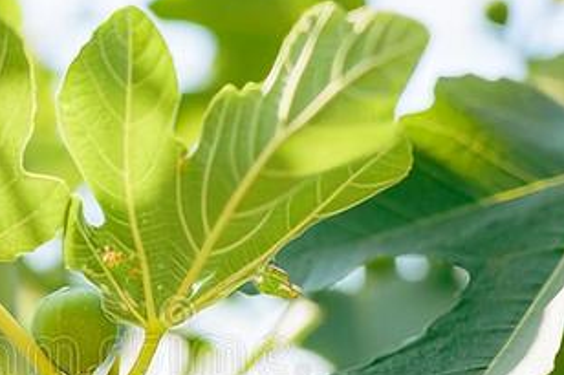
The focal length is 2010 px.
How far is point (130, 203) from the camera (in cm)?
49.1
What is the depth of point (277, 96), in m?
0.464
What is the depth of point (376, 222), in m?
0.609
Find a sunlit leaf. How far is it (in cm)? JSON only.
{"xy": [233, 154], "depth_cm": 47.4}
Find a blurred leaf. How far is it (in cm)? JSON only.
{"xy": [508, 311], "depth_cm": 52.9}
